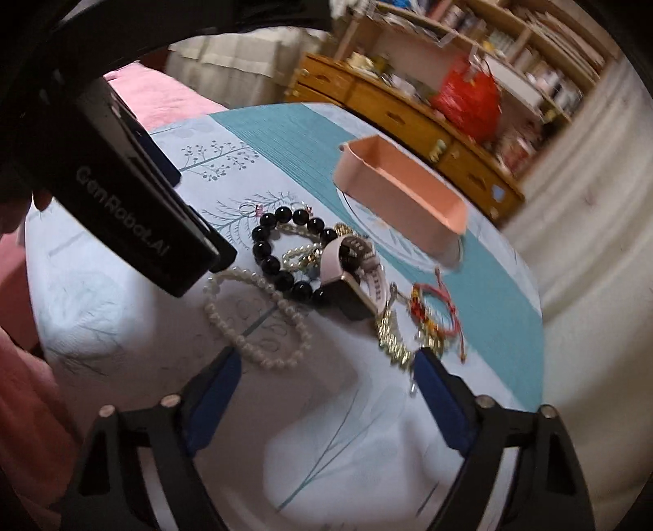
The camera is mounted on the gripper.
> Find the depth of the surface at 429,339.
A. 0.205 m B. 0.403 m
A
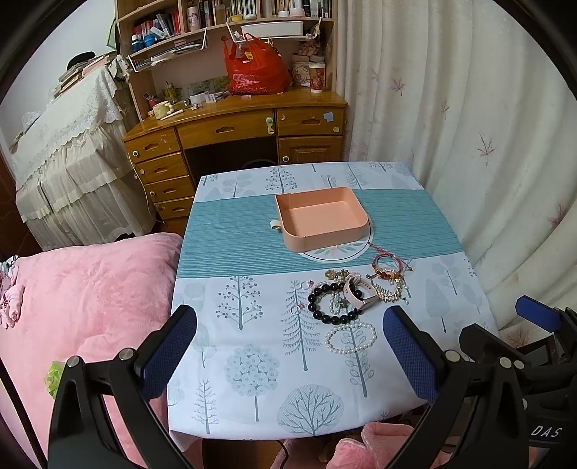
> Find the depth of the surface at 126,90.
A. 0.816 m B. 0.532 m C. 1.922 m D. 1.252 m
A
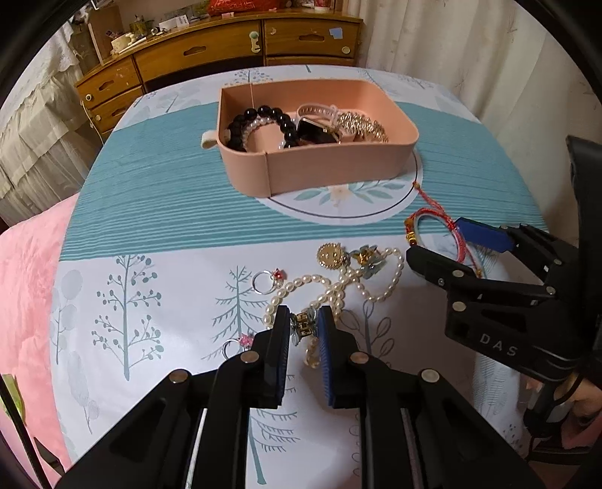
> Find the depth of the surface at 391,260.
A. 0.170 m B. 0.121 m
A
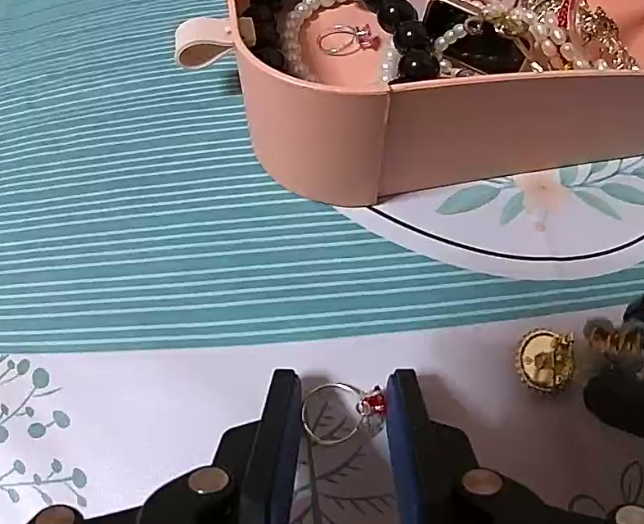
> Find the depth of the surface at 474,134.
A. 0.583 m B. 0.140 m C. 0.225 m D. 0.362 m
B
